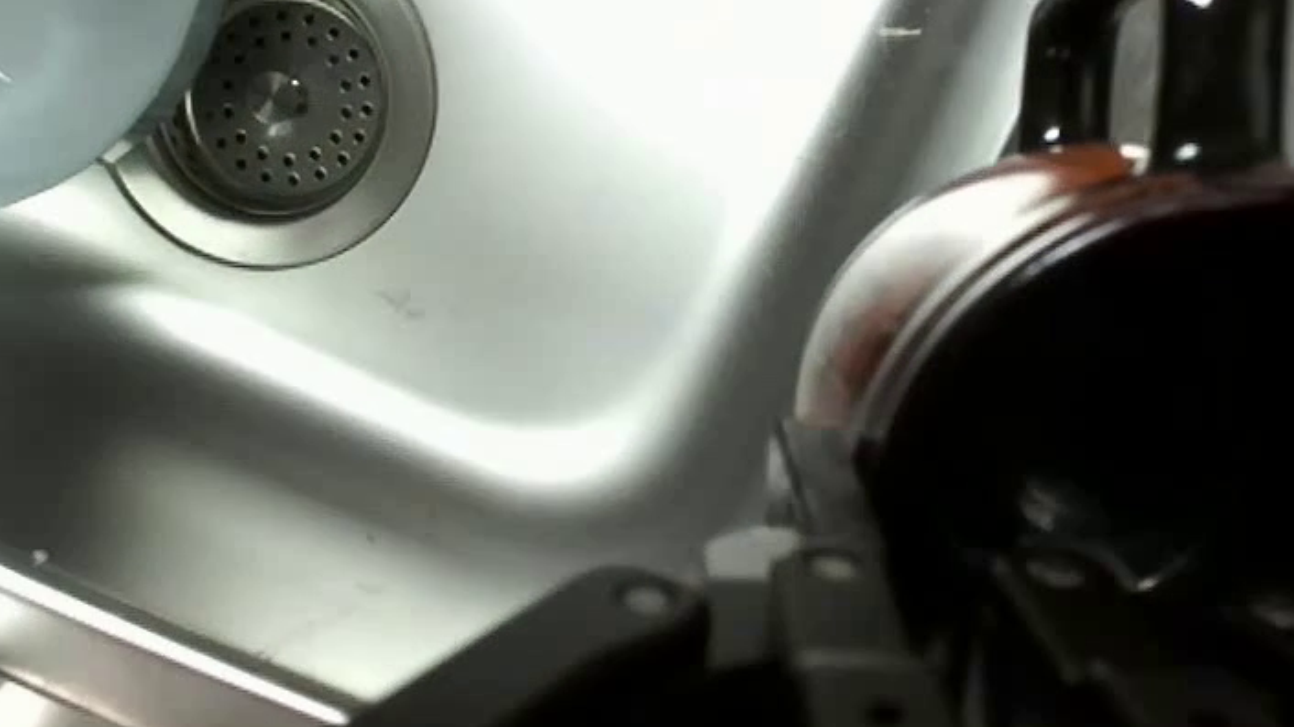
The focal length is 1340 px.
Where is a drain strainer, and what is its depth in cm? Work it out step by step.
Position in the image: (288, 99)
Endpoints: (240, 209), (337, 11)
Apparent size = √((337 - 240)² + (209 - 11)²) = 220 px
Actual size ≈ 7.2 cm
Distance = focal length · actual size / apparent size = 1340 · 7.2 / 220 = 43.9 cm
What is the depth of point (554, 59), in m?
0.430
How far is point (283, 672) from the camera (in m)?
0.328
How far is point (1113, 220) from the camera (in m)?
0.150
